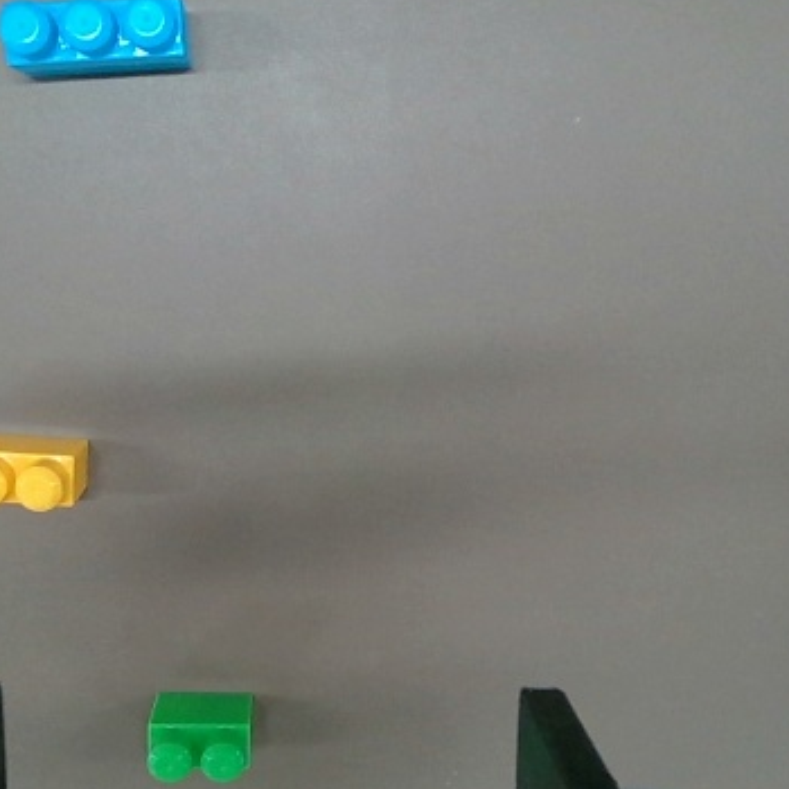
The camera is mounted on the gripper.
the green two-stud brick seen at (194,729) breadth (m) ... 0.064
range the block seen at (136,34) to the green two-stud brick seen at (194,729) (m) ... 0.403
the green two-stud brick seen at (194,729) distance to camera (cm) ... 53.6
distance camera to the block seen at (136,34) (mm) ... 450
